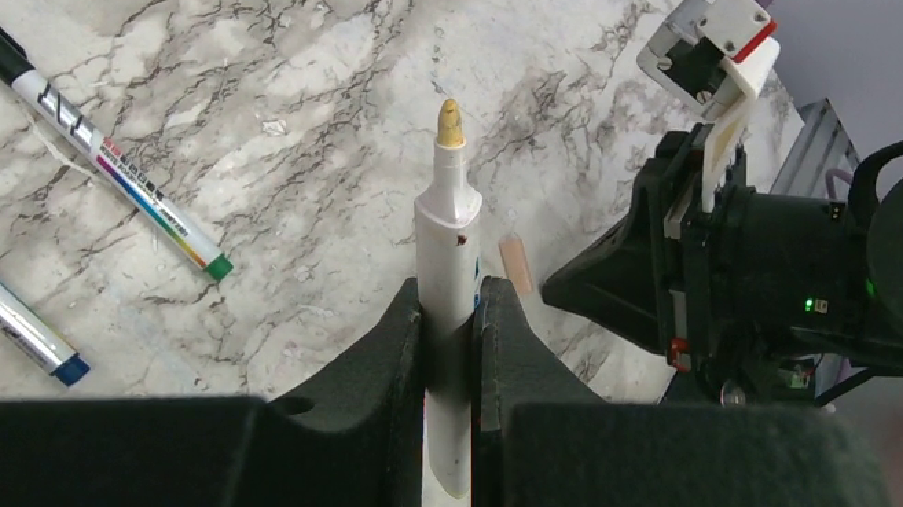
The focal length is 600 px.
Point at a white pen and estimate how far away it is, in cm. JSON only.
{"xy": [450, 199], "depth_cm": 10.1}
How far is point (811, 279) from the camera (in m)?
0.235
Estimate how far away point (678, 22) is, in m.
0.218
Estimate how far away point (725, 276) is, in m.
0.251
